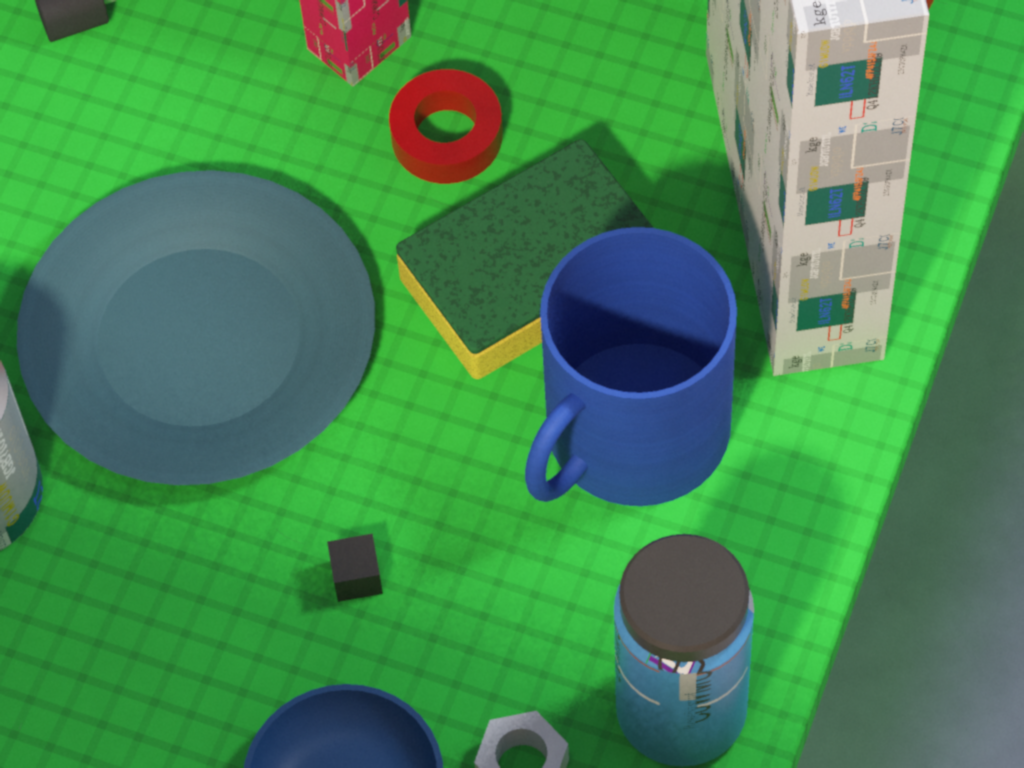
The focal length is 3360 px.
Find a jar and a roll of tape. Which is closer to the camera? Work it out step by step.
Jar: pixel (682, 649), depth ≈ 146.0 cm
Roll of tape: pixel (438, 98), depth ≈ 174.4 cm
Depths: 146.0 < 174.4
Closer to the camera: jar
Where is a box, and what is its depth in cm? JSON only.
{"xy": [819, 162], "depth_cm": 149.9}
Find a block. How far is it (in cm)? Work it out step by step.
Position in the image: (355, 567)
Endpoints: (349, 537), (360, 597)
Apparent span = sqrt((360 - 349)^2 + (597 - 537)^2) = 61 px
Physical span ≈ 3.0 cm
Depth = focal length * physical span / apparent span = 3360 * 3.0 / 61 = 165.2 cm
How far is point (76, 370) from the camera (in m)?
1.679
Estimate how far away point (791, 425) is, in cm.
166.1
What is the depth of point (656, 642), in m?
1.462
